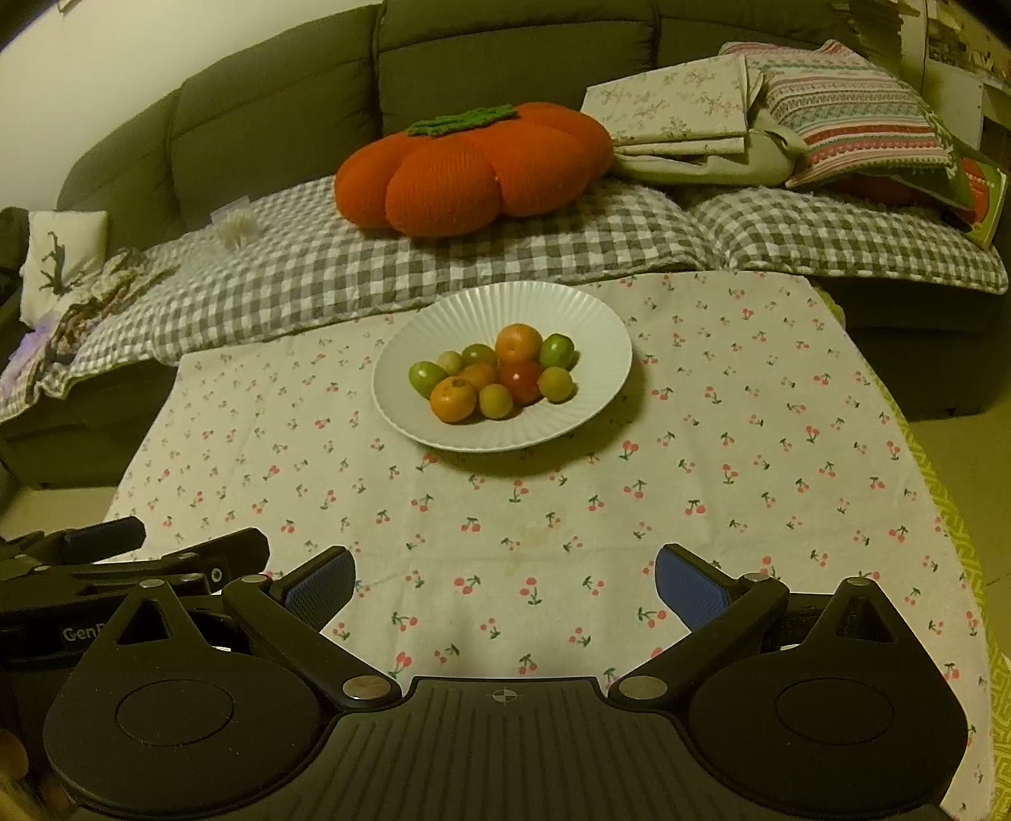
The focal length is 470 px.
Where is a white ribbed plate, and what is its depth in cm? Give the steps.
Position in the image: (594, 316)
Endpoints: (370, 393), (631, 342)
Apparent size = √((631 − 370)² + (393 − 342)²) = 266 px
Actual size ≈ 21.4 cm
Distance = focal length × actual size / apparent size = 470 × 21.4 / 266 = 37.8 cm
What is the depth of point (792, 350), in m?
0.377
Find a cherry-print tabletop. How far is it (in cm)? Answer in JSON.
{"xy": [696, 474], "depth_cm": 31.7}
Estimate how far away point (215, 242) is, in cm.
77.1
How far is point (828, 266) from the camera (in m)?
0.456
